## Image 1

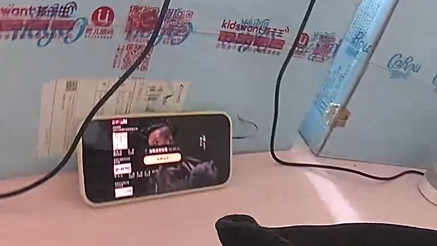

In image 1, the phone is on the left.
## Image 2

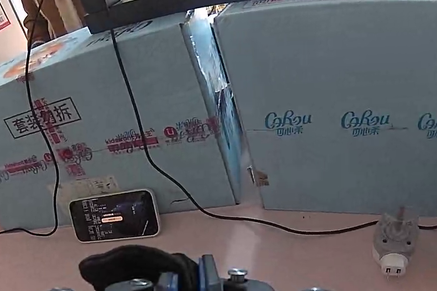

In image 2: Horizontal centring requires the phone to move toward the right.
